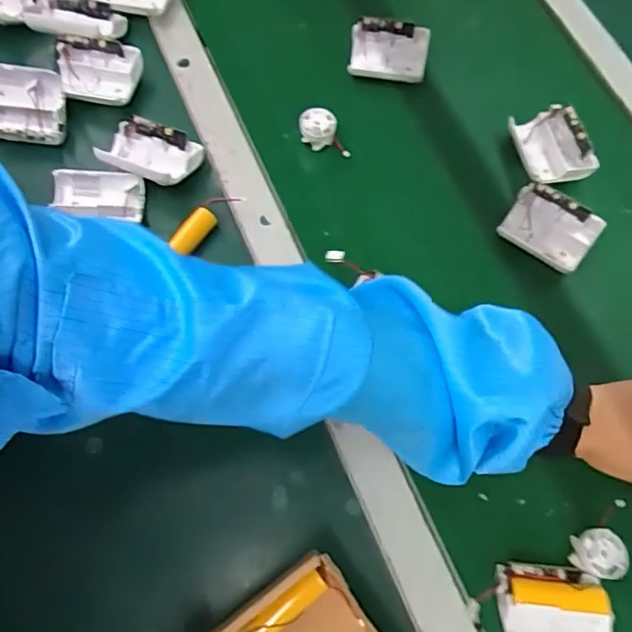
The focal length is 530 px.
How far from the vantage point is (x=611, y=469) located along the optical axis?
38.5cm

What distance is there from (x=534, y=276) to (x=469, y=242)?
0.230 feet

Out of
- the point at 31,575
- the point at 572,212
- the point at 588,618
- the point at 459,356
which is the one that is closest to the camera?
the point at 459,356

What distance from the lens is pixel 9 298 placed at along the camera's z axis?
0.761ft

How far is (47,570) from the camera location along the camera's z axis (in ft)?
1.488

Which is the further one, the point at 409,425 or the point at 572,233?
the point at 572,233

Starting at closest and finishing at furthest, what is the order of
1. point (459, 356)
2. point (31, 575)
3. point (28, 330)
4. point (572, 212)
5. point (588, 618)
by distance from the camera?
point (28, 330) → point (459, 356) → point (588, 618) → point (31, 575) → point (572, 212)

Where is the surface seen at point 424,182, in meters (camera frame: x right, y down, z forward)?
(0.105, -0.130, 0.517)

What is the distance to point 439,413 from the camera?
321 millimetres

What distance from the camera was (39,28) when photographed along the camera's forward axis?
21.22 inches

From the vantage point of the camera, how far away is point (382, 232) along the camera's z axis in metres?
0.523

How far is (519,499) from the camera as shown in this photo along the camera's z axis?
0.450m

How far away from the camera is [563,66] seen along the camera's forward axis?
0.585 meters

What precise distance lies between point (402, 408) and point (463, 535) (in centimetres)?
19.9

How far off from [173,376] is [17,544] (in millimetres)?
309

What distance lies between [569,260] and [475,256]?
0.086 metres

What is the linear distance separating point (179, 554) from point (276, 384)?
0.266m

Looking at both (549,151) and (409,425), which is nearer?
(409,425)

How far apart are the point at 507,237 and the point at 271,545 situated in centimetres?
36.2

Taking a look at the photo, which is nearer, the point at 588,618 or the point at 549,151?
the point at 588,618

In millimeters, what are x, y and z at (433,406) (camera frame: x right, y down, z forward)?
(70, 54, 318)

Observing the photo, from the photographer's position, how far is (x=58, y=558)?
458mm

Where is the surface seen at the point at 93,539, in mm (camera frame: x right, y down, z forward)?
(-196, 197, 469)
